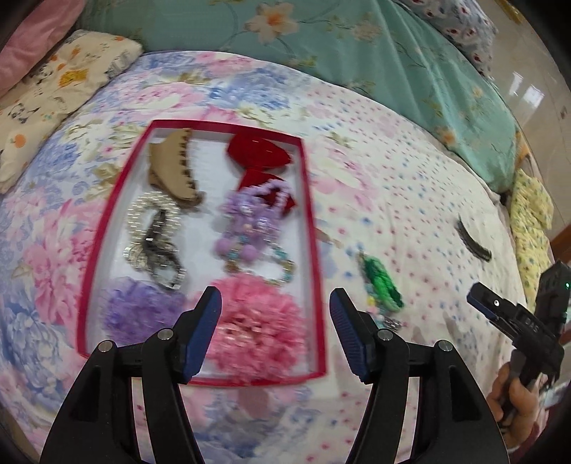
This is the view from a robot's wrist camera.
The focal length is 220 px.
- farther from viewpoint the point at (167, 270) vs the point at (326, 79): the point at (326, 79)
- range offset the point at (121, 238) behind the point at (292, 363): 29 mm
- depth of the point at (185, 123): 248 mm
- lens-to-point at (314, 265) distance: 206 mm
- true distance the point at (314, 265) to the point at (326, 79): 433 mm
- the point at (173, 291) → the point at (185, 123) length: 212 mm
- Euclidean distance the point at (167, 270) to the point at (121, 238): 62 mm
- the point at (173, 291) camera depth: 177 mm
